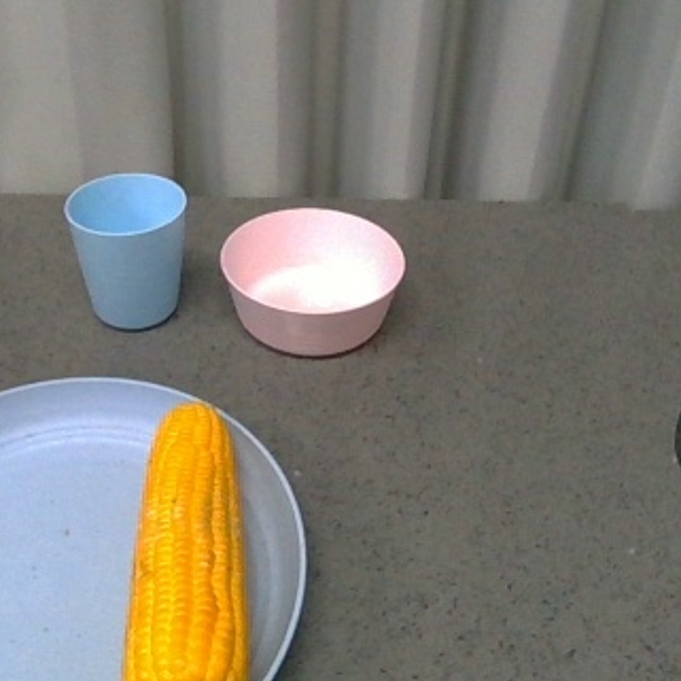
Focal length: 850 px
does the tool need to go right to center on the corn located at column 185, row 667 no
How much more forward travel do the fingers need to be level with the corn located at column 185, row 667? The corn located at column 185, row 667: 107 mm.
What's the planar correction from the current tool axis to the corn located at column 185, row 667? Move 30 mm left and 226 mm down.
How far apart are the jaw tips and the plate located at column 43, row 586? Looks like 339 mm.
